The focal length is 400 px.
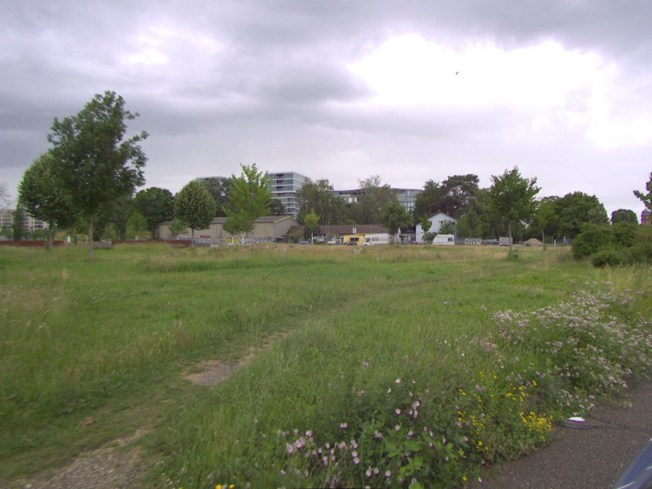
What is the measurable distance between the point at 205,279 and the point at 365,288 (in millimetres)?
5683

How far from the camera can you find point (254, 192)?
31.3 metres

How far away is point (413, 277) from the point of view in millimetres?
13215

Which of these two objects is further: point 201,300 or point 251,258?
point 251,258

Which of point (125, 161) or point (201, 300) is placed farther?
point (125, 161)

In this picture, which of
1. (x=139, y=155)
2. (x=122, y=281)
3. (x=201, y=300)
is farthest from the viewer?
(x=139, y=155)

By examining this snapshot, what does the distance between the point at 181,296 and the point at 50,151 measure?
1612 cm

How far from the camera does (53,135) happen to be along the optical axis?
834 inches

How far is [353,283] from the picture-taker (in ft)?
36.1

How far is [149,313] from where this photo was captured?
24.1ft

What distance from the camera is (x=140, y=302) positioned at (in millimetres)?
8708

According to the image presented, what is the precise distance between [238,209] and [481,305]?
27.8 metres

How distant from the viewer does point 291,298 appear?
8783mm

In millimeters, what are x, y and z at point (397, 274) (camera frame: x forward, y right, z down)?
(13949, 2495, 1015)

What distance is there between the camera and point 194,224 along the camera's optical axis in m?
44.5

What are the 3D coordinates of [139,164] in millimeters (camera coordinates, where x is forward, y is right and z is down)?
(24204, -10987, -4553)

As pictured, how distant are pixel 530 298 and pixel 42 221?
121ft

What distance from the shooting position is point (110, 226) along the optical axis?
252 feet

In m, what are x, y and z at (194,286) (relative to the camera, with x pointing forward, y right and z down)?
(10.67, -3.40, 1.05)

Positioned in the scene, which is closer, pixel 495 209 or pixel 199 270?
pixel 199 270

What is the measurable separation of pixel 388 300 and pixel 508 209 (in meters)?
17.8

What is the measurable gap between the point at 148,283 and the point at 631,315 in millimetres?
11341

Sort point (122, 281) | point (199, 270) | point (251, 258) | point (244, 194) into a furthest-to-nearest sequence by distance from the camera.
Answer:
point (244, 194) → point (251, 258) → point (199, 270) → point (122, 281)
